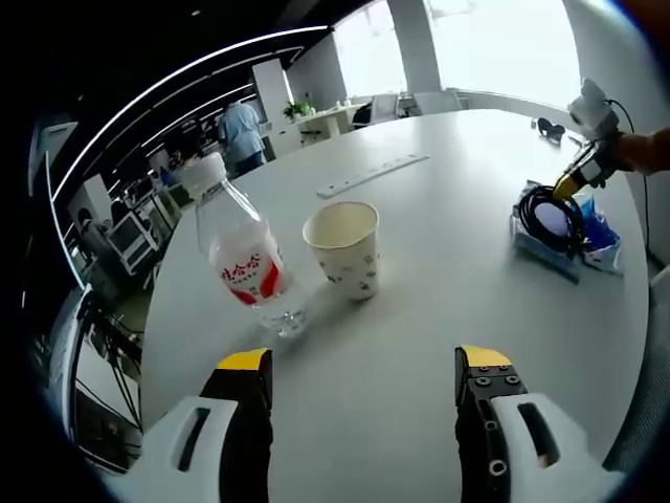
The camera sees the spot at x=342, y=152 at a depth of 658 mm.
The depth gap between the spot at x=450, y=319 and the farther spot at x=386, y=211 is 154 mm.
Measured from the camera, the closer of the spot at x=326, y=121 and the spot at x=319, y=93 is the spot at x=326, y=121.
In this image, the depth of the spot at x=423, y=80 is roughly 2118 mm.
